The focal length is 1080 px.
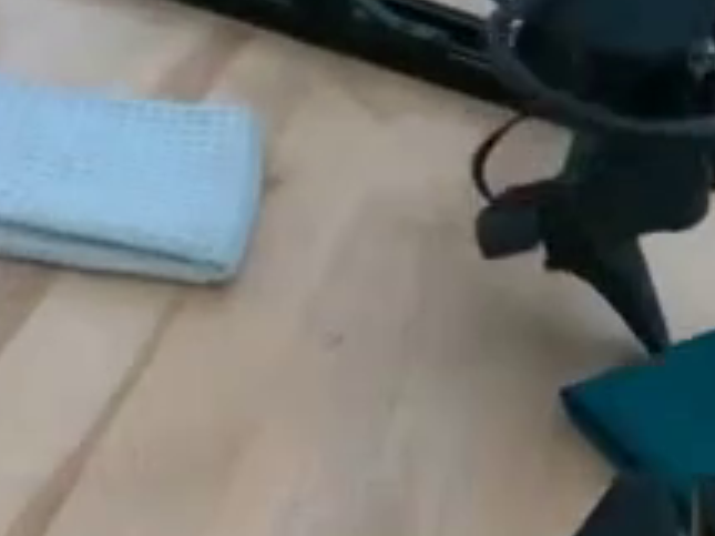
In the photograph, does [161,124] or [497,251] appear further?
[161,124]

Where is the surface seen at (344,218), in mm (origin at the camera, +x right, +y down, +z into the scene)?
(-3, -23, 530)

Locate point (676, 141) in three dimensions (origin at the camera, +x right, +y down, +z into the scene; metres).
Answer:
(0.114, -0.046, 0.372)

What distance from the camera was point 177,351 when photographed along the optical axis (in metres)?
0.436

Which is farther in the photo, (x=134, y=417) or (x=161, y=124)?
(x=161, y=124)

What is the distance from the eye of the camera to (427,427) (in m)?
0.426

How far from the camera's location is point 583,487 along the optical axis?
1.360ft

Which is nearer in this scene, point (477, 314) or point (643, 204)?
point (643, 204)

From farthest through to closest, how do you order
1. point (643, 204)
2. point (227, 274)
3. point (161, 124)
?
point (161, 124) → point (227, 274) → point (643, 204)

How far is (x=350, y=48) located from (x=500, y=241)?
0.780ft

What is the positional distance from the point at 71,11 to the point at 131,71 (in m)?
0.065

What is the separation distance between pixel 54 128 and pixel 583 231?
23.4 centimetres

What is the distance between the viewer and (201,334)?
1.469 ft

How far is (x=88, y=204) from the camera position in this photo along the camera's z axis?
0.470 metres

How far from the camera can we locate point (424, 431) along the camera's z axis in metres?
0.425

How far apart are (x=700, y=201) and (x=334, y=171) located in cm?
22.1

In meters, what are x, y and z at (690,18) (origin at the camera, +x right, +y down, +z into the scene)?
(0.111, -0.084, 0.350)

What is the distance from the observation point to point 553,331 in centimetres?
49.2

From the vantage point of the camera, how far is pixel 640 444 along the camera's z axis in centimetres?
41.2

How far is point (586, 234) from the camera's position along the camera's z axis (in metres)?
0.443

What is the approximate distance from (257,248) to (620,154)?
178 millimetres

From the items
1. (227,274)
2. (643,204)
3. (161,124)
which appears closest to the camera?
(643,204)

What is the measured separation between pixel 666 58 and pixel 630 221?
0.252 ft
